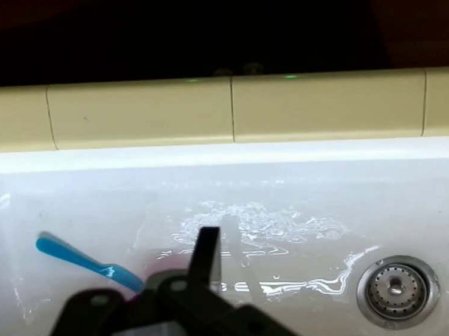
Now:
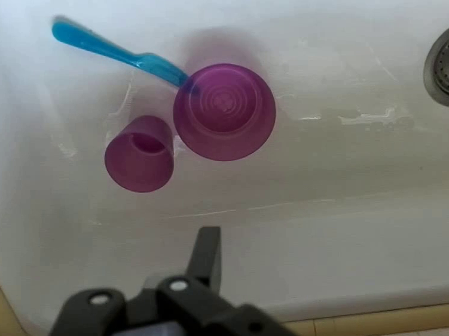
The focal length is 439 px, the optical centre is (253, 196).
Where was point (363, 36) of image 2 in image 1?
[299, 263]
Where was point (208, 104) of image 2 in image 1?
hidden
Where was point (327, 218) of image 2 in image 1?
out of view
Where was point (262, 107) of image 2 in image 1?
hidden
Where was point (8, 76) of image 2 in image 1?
out of view
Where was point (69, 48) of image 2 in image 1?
[47, 257]
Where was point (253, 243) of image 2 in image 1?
out of view
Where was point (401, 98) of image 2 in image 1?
[338, 316]
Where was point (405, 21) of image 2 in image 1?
[335, 254]
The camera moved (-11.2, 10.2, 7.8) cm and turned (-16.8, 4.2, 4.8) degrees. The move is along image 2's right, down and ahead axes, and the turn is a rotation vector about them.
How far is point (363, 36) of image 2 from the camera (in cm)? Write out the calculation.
In image 1: (299, 263)
Lens distortion: small
With the camera's turn undone = (299, 263) rotated by (16.8, -4.2, -4.8) degrees = (266, 131)
Disparity in x = 266 - 363 = -97 px
Pixels from centre = 266 - 253 = 13 px
Depth = (focal length · move right - pixels from centre · move ahead) / disparity = (439 · (-11.2) - 13 · 7.8) / (-97) = (-4916.8 - 101.4) / (-97) = -5018.2 / (-97) = 51.7 cm
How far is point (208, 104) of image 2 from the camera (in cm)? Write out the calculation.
In image 1: hidden, so can't triangulate
Estimated depth ≈ 54.2 cm
